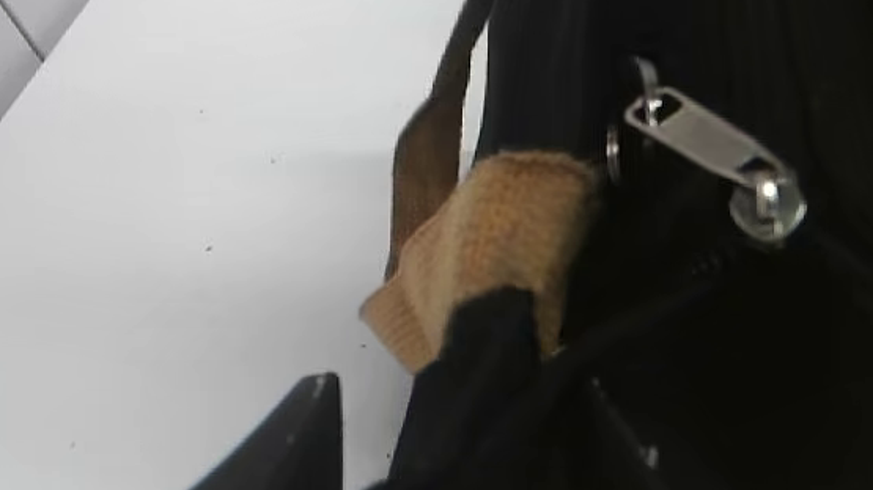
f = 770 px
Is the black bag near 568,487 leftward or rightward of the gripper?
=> Confirmed: right.
